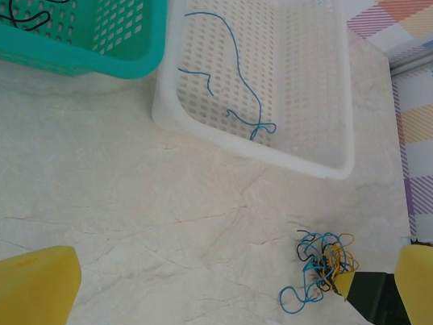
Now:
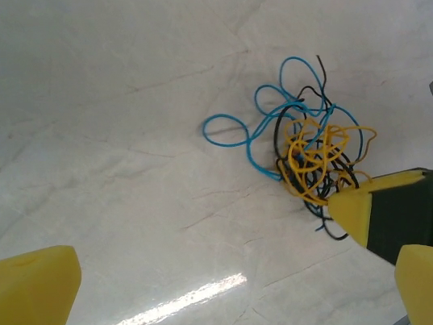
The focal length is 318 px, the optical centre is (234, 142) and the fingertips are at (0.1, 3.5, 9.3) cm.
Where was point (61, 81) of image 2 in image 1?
[142, 210]
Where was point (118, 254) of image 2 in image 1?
out of view
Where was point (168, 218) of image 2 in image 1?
[178, 312]
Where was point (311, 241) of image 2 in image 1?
out of view
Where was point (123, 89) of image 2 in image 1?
[172, 220]
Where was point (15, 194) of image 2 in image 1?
[100, 277]
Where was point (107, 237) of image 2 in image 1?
[140, 317]
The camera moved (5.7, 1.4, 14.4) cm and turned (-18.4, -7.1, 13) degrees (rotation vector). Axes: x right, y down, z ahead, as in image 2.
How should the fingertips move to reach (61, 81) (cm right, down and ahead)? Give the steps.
Same point in image 1: (142, 210)
Lens distortion: small
Without the rotation = (142, 210) rotated by (18.4, 7.1, -13) degrees = (190, 121)
Disparity in x = 190 - 61 = 129 px
Pixels from centre = 190 - 234 = -44 px
Depth = (focal length * move right - pixels from centre * move ahead) / disparity = (318 * 5.7 - (-44) * 14.4) / 129 = (1812.6 - (-633.6)) / 129 = 2446.2 / 129 = 19.0 cm
Right of the camera = (x - centre x) * depth / focal length = (61 - 234) * 19.0 / 318 = -10.3 cm
Down from the camera = (y - centre y) * depth / focal length = (81 - 142) * 19.0 / 318 = -3.6 cm
From the fingertips = (right, down, depth) - fingertips = (-10.3, -3.6, 19.0) - (0.1, 3.5, 9.3) = (-10.4, -7.1, 9.7) cm
Between the fingers? no
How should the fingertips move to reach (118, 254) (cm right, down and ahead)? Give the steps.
Same point in image 1: out of view, so can't triangulate
Depth ≈ 19.4 cm
Right of the camera = (x - centre x) * depth / focal length = (118 - 234) * 19.4 / 318 = -7.1 cm
Down from the camera = (y - centre y) * depth / focal length = (254 - 142) * 19.4 / 318 = 6.8 cm
From the fingertips = (right, down, depth) - fingertips = (-7.1, 6.8, 19.4) - (0.1, 3.5, 9.3) = (-7.2, 3.3, 10.1) cm
Between the fingers? no
